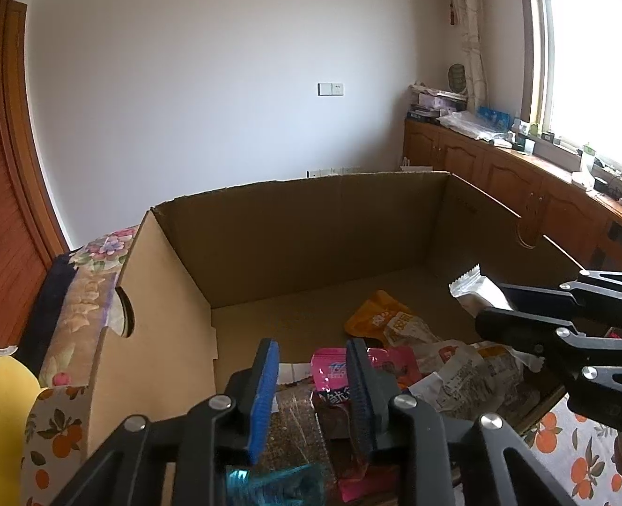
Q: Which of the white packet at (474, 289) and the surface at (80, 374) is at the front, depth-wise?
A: white packet at (474, 289)
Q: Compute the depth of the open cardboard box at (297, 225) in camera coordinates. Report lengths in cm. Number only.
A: 26.3
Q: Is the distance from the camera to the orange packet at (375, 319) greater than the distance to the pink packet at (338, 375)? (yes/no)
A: Yes
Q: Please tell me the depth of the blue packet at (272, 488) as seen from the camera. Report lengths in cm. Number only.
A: 11.5
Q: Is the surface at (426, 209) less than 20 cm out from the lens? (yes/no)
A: No
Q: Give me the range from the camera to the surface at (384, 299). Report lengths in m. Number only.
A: 0.278
